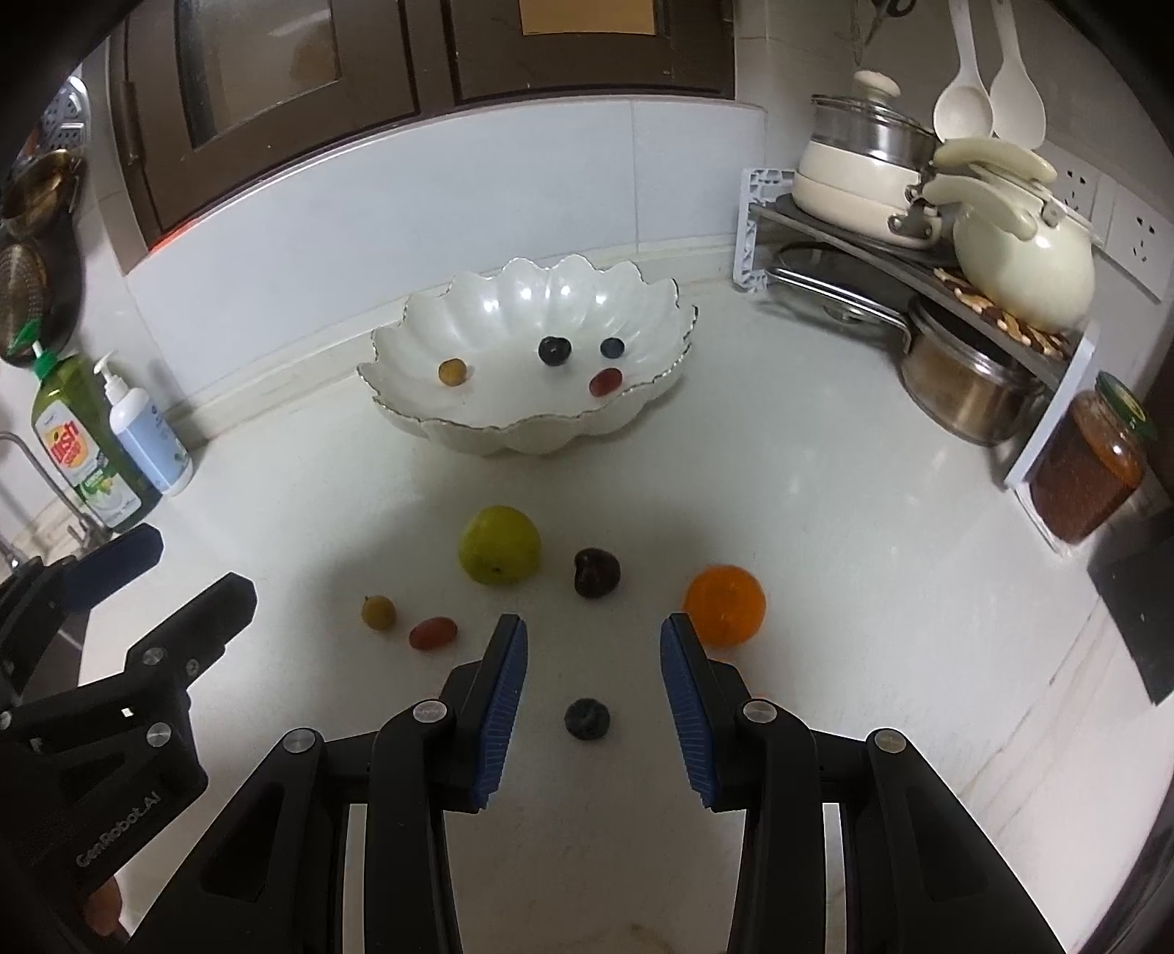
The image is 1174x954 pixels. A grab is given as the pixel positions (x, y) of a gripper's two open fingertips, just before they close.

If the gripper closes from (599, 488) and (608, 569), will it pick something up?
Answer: No

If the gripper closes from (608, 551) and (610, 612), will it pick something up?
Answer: Yes

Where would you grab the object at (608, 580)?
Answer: [[560, 581], [637, 579]]

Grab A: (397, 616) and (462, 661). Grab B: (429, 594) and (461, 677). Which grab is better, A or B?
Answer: B

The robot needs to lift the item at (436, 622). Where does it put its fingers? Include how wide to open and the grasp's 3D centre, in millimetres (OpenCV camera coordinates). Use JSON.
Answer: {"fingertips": [[433, 611], [439, 666]], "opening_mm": 37, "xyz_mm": [-93, 79, 248]}

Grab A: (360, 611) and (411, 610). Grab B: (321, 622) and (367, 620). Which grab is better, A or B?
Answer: A

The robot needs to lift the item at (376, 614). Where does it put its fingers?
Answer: [[362, 641], [406, 594]]

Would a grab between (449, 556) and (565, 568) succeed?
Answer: Yes

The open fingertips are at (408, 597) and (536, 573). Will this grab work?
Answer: No

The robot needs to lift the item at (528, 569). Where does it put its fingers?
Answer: [[442, 567], [570, 548]]

